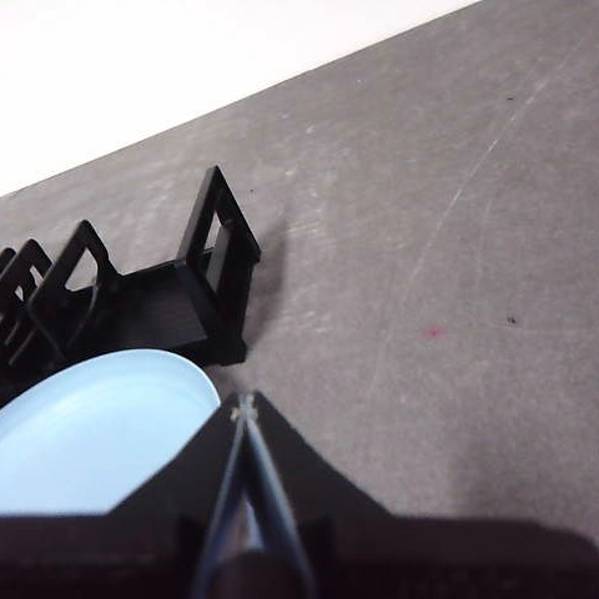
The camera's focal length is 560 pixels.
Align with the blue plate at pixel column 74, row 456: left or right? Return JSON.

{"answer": "left"}

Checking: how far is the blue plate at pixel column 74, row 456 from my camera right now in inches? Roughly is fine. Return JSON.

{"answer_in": 13}

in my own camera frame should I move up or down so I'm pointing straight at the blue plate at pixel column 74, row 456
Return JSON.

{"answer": "down"}

